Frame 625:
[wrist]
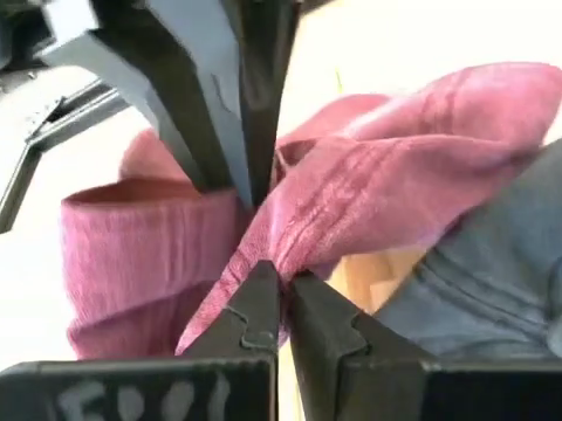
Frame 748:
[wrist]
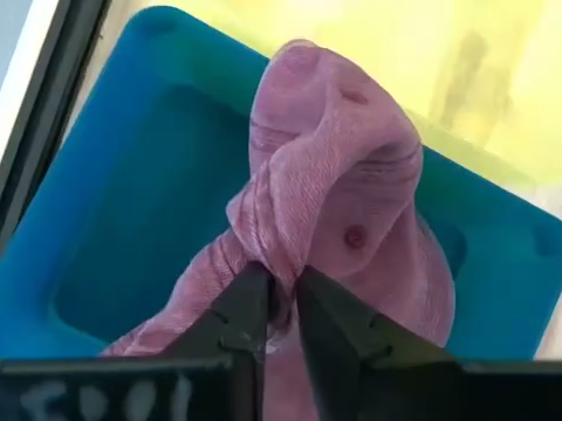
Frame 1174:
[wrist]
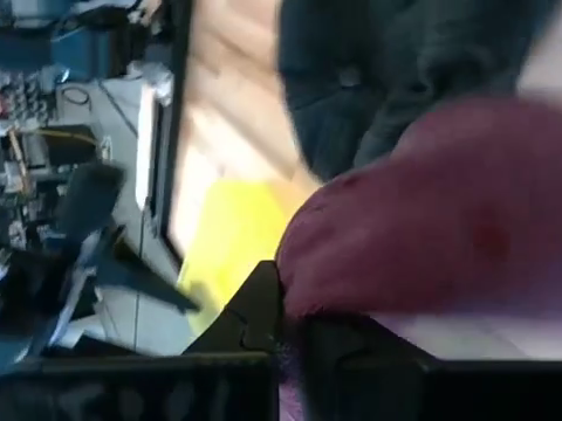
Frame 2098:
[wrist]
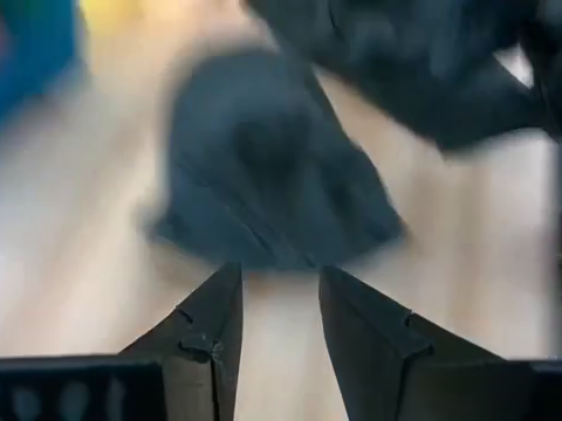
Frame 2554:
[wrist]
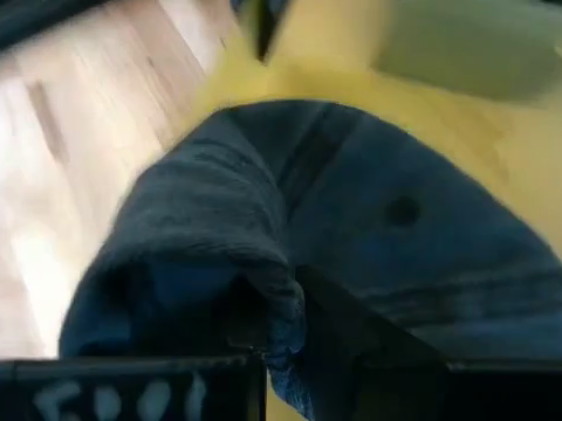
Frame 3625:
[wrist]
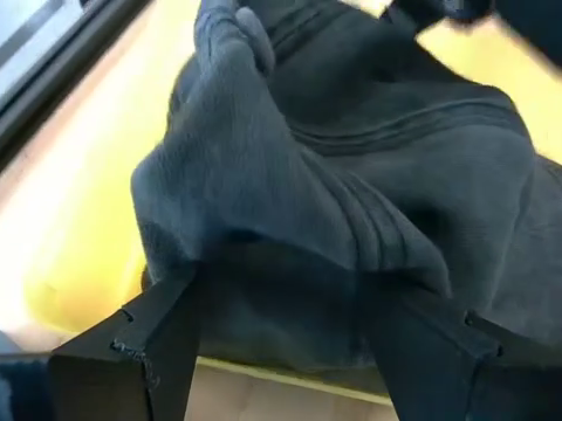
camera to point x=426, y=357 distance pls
7.6 cm

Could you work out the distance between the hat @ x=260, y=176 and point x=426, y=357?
5.0 cm

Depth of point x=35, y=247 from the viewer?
18.7 cm

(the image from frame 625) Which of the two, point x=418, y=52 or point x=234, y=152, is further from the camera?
Point x=418, y=52

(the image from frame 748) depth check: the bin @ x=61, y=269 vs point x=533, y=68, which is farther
Point x=533, y=68

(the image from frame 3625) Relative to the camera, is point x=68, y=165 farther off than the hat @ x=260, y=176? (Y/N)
Y

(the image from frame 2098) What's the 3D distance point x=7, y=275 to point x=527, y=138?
47.1 cm

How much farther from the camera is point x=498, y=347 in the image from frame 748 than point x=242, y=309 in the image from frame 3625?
11.2 cm

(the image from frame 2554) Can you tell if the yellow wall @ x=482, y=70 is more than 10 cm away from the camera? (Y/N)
Y

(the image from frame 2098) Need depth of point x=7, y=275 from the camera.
24.1 cm

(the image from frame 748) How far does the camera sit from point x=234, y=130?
23.6 cm

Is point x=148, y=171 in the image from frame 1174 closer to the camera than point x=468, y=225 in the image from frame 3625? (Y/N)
N

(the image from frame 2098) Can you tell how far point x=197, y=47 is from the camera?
35.3 cm

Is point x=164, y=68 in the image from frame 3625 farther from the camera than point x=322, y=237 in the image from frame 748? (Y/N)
Y

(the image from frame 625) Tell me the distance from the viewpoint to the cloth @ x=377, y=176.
11.0 cm

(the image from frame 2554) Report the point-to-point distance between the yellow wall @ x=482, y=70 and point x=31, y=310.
32.7 cm

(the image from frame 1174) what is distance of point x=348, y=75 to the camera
30.6 cm

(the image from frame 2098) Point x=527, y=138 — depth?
39.5 cm

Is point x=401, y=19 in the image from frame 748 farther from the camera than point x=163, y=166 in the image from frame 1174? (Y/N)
N

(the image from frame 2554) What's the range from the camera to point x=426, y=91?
27.4 cm

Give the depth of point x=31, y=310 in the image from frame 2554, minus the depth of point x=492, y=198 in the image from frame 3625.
11.7 cm

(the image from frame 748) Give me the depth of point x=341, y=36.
25.2 cm

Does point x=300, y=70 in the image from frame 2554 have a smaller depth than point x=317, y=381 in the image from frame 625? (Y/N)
N

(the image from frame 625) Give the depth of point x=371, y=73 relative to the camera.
28.2 cm

